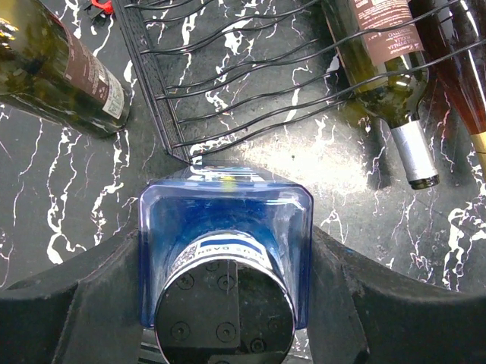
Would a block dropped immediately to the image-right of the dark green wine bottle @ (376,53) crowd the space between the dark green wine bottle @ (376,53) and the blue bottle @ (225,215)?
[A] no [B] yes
[A]
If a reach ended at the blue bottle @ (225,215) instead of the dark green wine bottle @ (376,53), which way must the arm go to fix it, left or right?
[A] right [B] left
[A]
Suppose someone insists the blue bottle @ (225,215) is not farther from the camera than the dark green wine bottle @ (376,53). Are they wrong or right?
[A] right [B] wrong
[A]
